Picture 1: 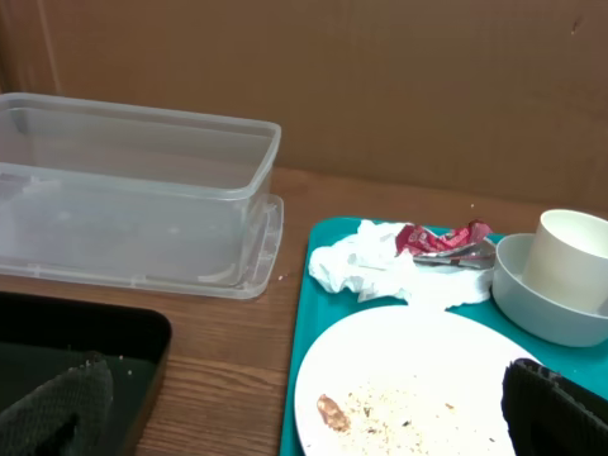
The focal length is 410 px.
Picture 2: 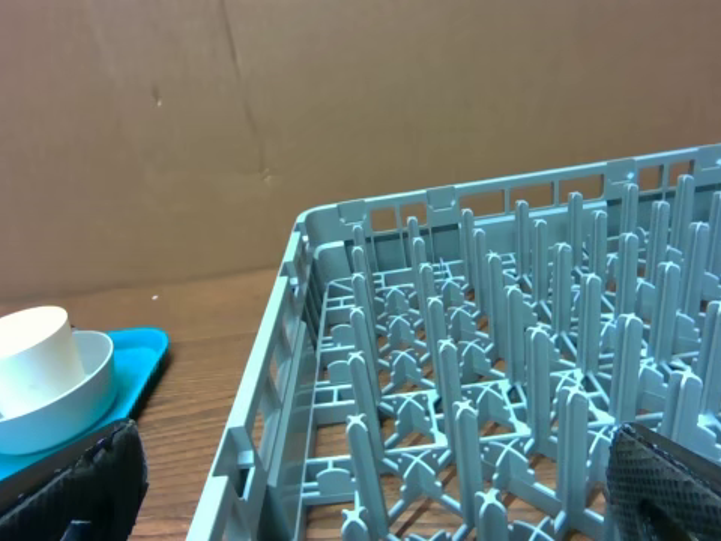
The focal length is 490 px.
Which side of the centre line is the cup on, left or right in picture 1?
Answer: right
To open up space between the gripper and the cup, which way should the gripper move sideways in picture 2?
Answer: right
